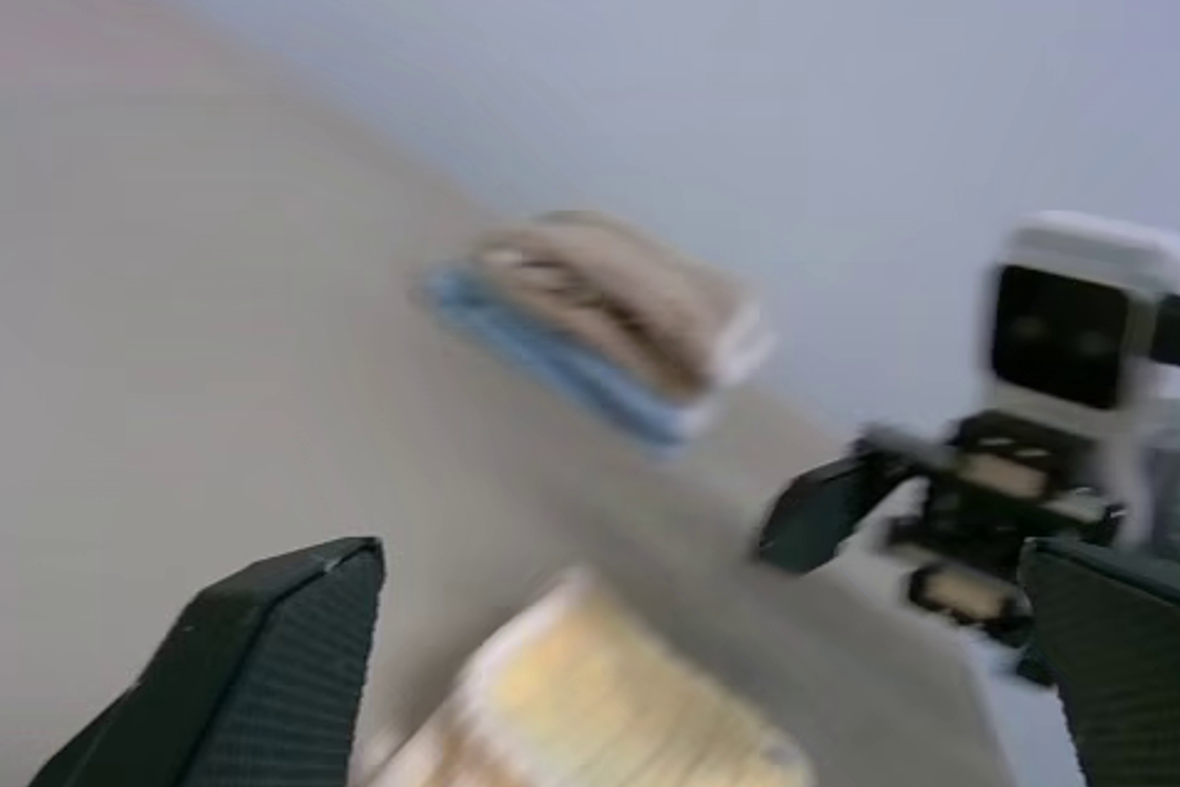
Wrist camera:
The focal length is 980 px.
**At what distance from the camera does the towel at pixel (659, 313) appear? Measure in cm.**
From where the picture was taken, the towel at pixel (659, 313) is about 46.5 centimeters away.

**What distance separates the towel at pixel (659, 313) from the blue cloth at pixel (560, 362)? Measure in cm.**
The estimated distance from the blue cloth at pixel (560, 362) to the towel at pixel (659, 313) is 5.8 centimeters.

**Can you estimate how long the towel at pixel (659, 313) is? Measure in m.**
The length of the towel at pixel (659, 313) is about 0.137 meters.

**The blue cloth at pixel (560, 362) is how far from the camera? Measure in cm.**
From the viewpoint of this photo, the blue cloth at pixel (560, 362) is 49.0 centimeters away.

